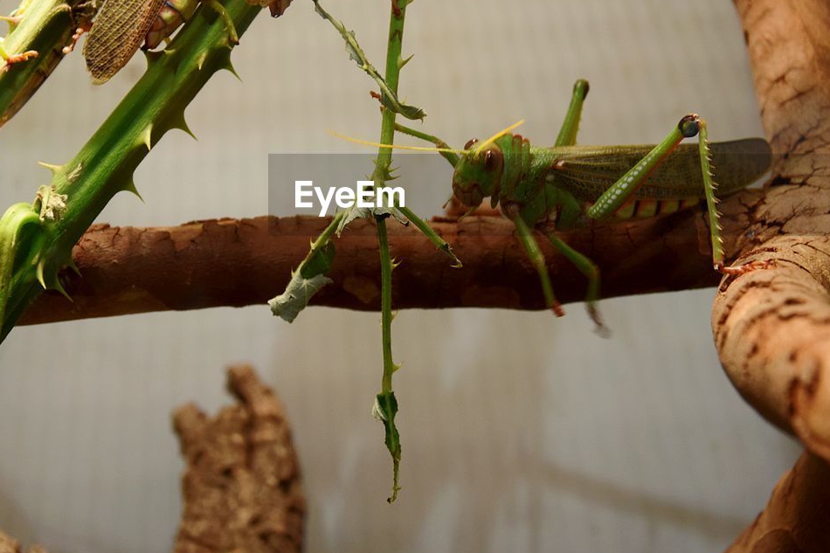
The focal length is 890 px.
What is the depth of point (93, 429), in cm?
31.2
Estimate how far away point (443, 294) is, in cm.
23.0
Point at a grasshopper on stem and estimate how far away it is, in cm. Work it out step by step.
Location: (599, 183)
Edges: (371, 143), (767, 169)
Size in pixels = √((767 − 371)² + (169 − 143)²) = 397 px
Physical size ≈ 10.7 cm
Distance from the camera = focal length × physical size / size in pixels = 890 × 10.7 / 397 = 24.0 cm
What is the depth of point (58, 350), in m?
0.31
